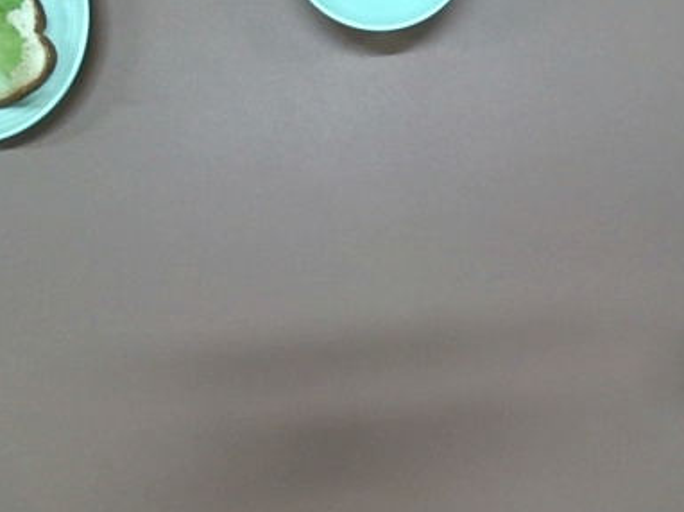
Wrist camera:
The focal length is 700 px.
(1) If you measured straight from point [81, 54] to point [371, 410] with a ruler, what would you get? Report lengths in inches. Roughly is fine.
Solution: around 14 inches
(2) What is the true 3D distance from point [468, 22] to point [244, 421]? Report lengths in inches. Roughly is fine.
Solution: around 14 inches
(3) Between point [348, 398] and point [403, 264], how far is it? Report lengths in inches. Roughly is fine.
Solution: around 5 inches
